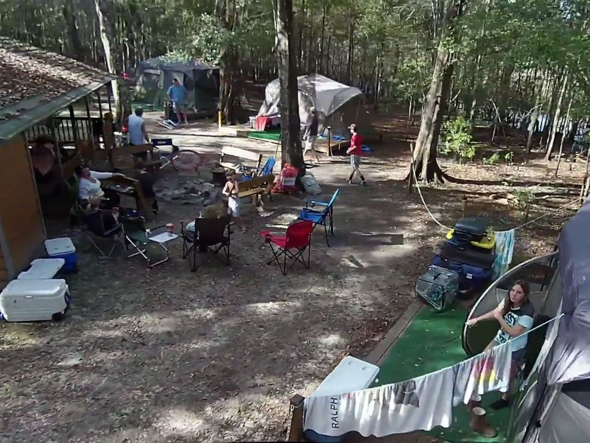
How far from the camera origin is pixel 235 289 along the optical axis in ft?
21.5

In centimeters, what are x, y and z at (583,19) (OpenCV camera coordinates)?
(527, -368, 888)

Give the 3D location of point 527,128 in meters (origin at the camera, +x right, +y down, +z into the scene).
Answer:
(9.76, -3.90, 20.41)

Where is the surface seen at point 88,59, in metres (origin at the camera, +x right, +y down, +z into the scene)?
(-14.63, -11.46, 34.38)

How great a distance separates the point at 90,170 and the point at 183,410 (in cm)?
542

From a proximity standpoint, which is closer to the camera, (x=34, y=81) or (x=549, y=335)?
(x=549, y=335)

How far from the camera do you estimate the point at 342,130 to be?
1586 centimetres

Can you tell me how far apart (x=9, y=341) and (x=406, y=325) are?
14.6ft

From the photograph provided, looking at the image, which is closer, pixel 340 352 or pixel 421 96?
pixel 340 352

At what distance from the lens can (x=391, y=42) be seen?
22406 mm

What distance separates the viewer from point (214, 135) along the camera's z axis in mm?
16938

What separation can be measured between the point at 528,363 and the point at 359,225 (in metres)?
5.12

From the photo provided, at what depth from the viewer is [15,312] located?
18.1 ft

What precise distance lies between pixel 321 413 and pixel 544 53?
7.78m

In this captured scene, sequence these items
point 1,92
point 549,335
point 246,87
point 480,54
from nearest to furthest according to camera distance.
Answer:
point 549,335
point 1,92
point 480,54
point 246,87

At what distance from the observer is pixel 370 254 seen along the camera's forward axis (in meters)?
7.84

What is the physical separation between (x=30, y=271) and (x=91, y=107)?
17.7m

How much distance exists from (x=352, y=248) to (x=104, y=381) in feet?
14.8

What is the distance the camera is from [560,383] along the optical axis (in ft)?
9.53

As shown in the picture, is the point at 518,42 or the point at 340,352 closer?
the point at 340,352

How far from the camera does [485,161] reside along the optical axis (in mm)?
14531

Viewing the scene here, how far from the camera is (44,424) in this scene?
4.14 metres

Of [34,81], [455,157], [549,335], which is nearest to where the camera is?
[549,335]
